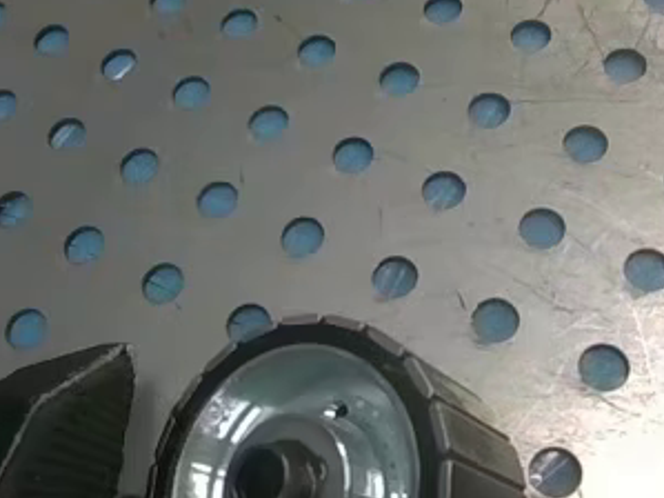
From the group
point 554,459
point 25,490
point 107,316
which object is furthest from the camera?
point 107,316

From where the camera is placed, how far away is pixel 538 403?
11.2 cm

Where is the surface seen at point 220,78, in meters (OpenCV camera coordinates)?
(-0.019, -0.028, 0.149)

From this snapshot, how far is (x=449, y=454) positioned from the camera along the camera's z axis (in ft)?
0.263

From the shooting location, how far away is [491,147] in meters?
0.134

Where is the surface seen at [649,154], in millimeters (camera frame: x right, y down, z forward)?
(47, -14, 128)

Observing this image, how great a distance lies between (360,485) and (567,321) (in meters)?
0.049

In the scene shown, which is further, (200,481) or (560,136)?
(560,136)

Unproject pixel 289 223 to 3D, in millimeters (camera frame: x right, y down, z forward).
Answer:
(-6, -4, 134)

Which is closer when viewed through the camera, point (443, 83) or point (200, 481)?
point (200, 481)

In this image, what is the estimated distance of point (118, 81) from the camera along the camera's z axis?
15.3 centimetres

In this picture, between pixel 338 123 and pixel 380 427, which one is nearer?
pixel 380 427

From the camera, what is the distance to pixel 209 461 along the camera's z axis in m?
0.086

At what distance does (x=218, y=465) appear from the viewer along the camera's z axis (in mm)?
86

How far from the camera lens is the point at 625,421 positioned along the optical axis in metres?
0.109

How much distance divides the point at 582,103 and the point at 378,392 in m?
0.071

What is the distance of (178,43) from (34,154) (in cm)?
3.1

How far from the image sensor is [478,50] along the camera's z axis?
0.143 m

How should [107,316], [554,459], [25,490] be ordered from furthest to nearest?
[107,316] > [554,459] > [25,490]

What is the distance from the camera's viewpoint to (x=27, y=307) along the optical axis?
0.134 m

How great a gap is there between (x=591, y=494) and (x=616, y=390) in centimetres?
1.4

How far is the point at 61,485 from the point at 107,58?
9.5 cm

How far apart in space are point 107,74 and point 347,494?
0.331ft
